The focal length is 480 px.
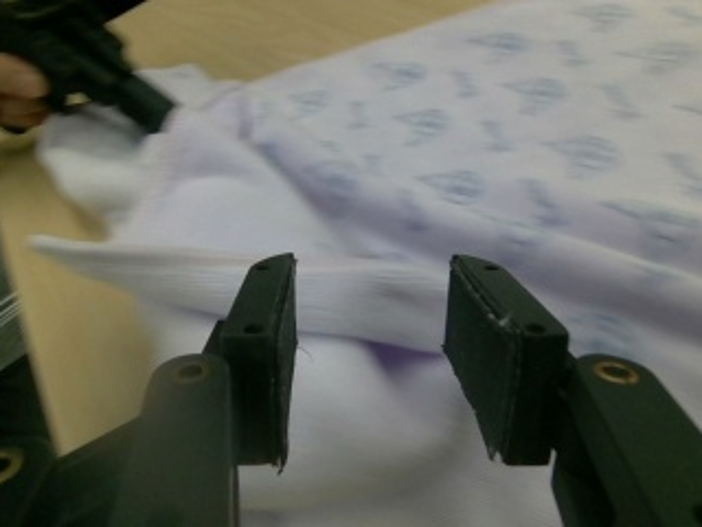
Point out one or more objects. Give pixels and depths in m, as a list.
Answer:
- towel [547,141]: 0.229 m

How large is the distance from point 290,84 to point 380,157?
0.358ft

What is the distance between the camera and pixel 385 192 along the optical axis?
0.752ft

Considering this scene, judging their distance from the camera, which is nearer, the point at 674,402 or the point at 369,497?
the point at 674,402

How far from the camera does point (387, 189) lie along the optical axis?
0.754 feet

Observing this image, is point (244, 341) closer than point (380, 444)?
Yes

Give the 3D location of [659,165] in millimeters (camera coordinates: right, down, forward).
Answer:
(130, -41, 207)

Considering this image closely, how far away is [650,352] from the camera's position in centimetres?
15.9

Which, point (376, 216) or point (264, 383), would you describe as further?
point (376, 216)

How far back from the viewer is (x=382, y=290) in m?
0.168

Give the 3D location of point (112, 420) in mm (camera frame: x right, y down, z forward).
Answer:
(-99, 65, 194)

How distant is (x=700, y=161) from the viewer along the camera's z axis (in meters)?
0.203

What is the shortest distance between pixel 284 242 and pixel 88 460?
0.528 feet

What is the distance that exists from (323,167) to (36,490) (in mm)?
207

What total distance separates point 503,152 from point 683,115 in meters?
0.079

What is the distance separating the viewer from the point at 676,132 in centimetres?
21.5

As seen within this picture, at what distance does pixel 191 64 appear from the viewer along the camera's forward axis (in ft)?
1.245

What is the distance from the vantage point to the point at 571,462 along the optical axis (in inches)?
2.72
